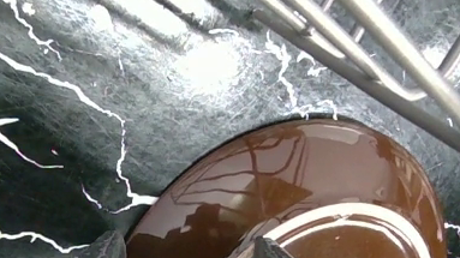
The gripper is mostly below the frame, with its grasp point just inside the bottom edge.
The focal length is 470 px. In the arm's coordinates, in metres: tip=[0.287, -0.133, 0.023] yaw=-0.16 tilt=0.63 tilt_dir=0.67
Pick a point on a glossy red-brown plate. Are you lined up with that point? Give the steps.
Glossy red-brown plate: pixel (322, 185)
Spot straight below the gripper: (193, 247)
Error right in the image ≈ 0.045 m
Error up in the image ≈ 0.016 m
Image right, in the arm's axes = (cos(yaw), sin(yaw)) = (cos(-0.16), sin(-0.16)) = (0.987, -0.159)
Image up, in the arm's axes = (-sin(yaw), cos(yaw)) = (0.159, 0.987)
Move = error right * image right + error up * image up = 0.045 * (0.987, -0.159) + 0.016 * (0.159, 0.987) = (0.047, 0.009) m
New position = tip + move = (0.287, -0.133) + (0.047, 0.009) = (0.334, -0.124) m
Length of the move = sqrt(0.047^2 + 0.009^2) = 0.048 m
Lined up (within 0.02 m)? 0.048 >= 0.02, so no
